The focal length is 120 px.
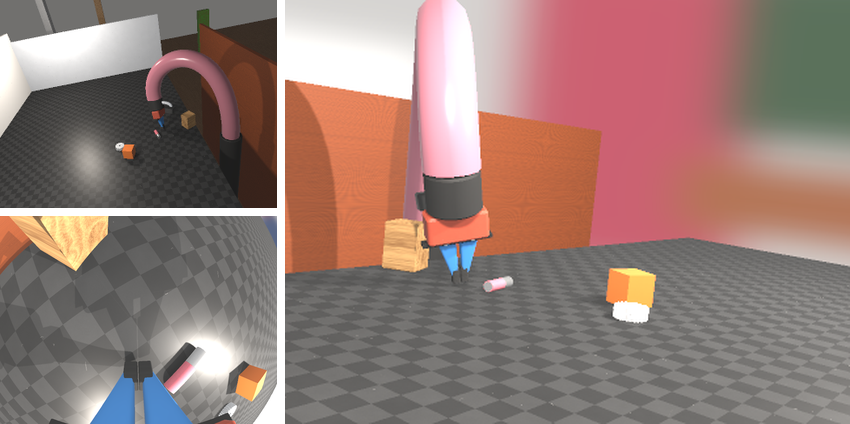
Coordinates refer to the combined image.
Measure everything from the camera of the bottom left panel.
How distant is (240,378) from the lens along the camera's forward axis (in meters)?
0.140

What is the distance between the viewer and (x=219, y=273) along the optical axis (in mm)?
120

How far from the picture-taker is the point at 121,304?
3.73 inches

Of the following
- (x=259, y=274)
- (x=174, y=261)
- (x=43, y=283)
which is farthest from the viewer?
(x=259, y=274)

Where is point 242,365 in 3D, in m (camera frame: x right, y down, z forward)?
(0.177, 0.077, 0.144)

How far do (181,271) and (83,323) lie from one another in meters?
0.099

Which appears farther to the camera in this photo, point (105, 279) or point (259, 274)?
point (259, 274)

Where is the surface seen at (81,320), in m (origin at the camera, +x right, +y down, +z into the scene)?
(-0.045, 0.000, 0.088)

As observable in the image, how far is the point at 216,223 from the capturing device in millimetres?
122

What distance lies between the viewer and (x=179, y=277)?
0.106m

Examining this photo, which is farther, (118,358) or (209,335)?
(209,335)

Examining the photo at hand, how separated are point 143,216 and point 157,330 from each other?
0.118m

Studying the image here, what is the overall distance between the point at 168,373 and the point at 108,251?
0.124m

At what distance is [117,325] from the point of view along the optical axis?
0.095m

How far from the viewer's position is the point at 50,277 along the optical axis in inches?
3.12

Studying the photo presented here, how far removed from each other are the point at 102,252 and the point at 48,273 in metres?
0.050

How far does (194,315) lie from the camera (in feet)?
0.366
